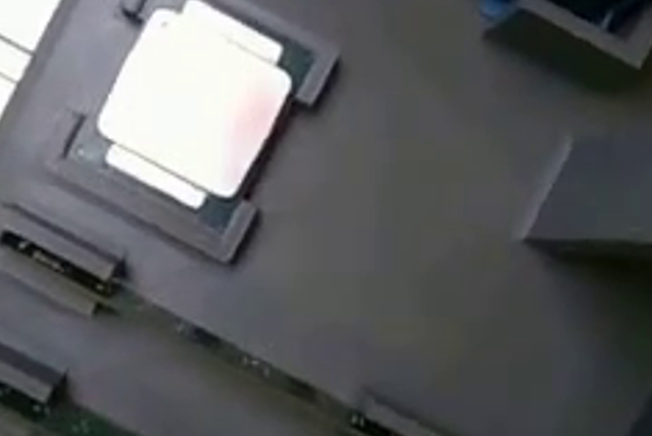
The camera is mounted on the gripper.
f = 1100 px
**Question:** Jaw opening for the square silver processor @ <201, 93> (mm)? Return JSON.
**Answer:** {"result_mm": 43}

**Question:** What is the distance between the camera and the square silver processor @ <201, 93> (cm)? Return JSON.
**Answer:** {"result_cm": 28.7}

